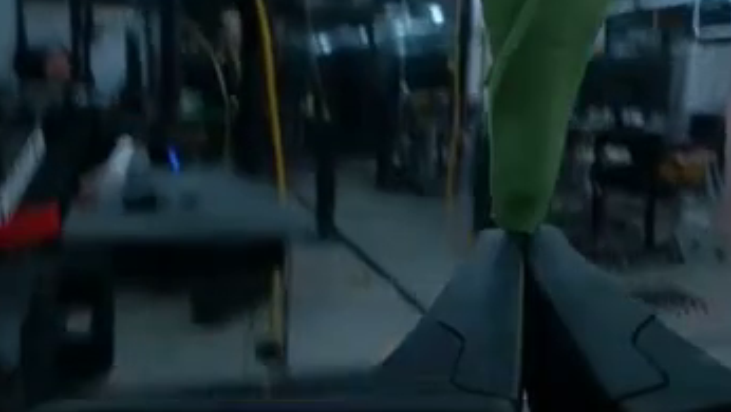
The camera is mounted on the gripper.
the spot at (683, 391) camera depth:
5.7 cm
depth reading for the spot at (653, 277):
405.0 cm
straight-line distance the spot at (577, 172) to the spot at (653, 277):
96.8 cm
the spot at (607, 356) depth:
6.5 cm
